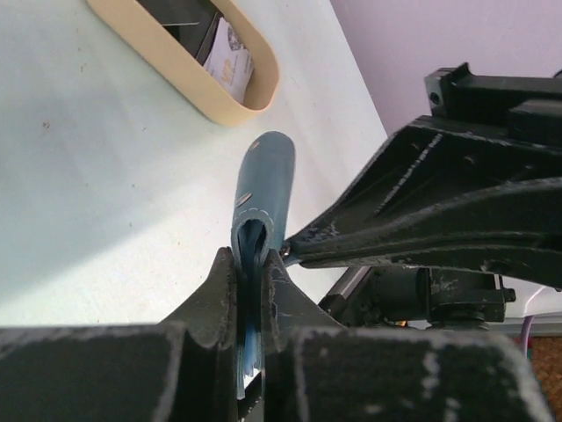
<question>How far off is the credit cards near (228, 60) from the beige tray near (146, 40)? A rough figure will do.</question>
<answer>0.08 m</answer>
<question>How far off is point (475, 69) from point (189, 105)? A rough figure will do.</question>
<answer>0.49 m</answer>
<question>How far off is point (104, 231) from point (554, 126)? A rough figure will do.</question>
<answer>0.25 m</answer>
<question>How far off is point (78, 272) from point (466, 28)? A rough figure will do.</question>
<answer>0.64 m</answer>
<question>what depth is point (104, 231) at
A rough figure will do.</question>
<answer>0.25 m</answer>
